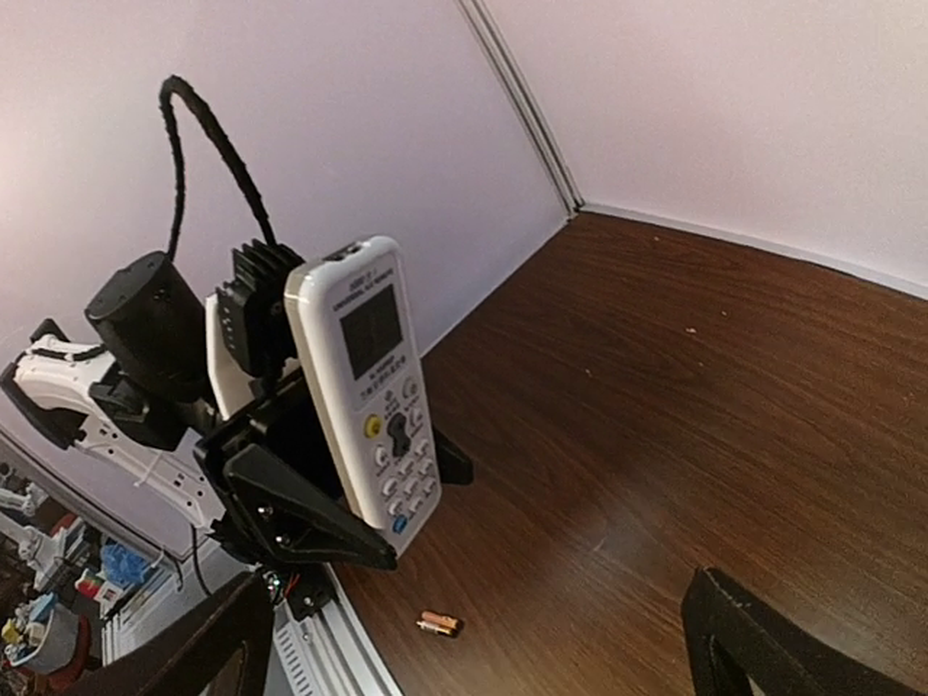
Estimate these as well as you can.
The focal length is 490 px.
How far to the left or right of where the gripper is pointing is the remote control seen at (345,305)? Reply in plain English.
Approximately 0.039m to the left.
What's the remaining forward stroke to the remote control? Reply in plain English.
That'd be 0.072m.
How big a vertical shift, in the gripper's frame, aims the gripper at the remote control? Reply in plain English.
Just 0.041m up.
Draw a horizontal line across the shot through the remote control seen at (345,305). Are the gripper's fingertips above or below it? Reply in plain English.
In the shot, the gripper's fingertips are below the remote control seen at (345,305).
